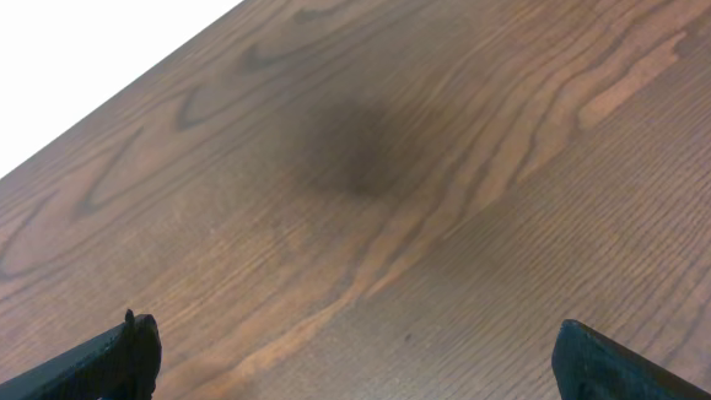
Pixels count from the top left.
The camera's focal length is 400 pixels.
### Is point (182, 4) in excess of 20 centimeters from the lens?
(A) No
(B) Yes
B

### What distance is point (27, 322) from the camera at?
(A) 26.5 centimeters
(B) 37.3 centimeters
B

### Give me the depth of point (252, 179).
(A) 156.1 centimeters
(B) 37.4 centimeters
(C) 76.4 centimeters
B

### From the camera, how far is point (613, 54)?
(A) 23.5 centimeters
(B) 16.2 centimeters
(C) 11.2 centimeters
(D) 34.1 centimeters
D

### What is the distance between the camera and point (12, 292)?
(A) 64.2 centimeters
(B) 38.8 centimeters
B

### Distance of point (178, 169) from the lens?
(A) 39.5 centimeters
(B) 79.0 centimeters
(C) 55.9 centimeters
A

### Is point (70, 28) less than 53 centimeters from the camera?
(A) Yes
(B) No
A

